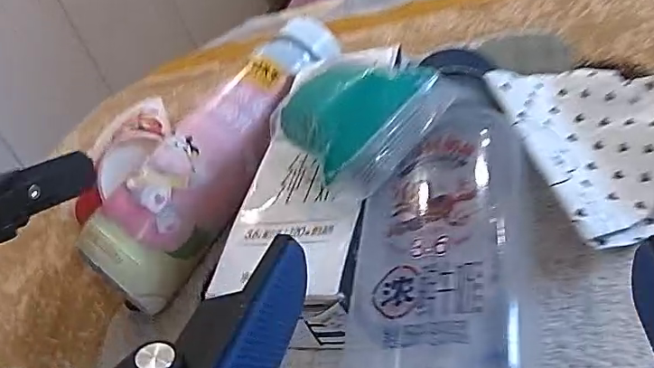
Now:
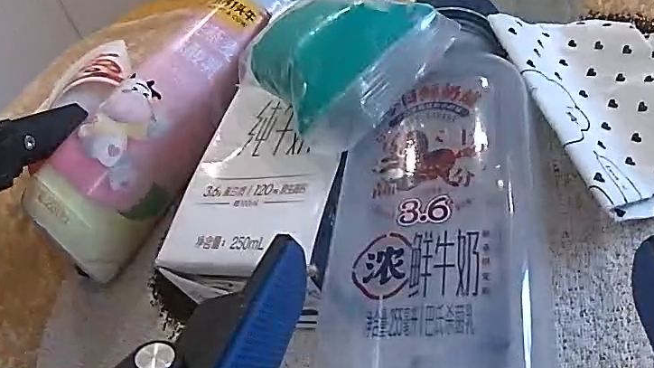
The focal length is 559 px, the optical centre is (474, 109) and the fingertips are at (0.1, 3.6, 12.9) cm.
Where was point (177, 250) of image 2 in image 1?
[224, 285]
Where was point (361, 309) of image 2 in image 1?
[380, 328]
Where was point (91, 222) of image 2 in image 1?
[143, 262]
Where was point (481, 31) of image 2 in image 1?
[478, 88]
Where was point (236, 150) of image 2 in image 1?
[271, 199]
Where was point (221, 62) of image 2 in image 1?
[252, 120]
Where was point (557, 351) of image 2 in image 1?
[548, 360]
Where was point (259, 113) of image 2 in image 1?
[290, 166]
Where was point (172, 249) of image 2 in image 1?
[219, 285]
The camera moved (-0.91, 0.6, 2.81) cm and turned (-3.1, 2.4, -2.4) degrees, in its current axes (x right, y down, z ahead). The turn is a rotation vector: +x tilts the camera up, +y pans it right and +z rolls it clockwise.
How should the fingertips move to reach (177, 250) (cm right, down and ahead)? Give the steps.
Same point in image 1: (224, 285)
Lens distortion: too large to triangulate
Depth ≈ 14.1 cm
Right of the camera ≈ -8.6 cm
Down from the camera ≈ 4.1 cm
From the fingertips = (right, down, depth) − fingertips = (-8.6, 4.1, 14.1) − (0.1, 3.6, 12.9) = (-8.7, 0.5, 1.2) cm
Between the fingers? no
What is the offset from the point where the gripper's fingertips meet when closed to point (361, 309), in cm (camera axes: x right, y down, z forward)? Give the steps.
Same point in image 1: (380, 328)
Lens distortion: too large to triangulate
Depth ≈ 11.6 cm
Right of the camera ≈ -2.5 cm
Down from the camera ≈ 4.4 cm
From the fingertips = (right, down, depth) − fingertips = (-2.5, 4.4, 11.6) − (0.1, 3.6, 12.9) = (-2.6, 0.8, -1.3) cm
Between the fingers? maybe
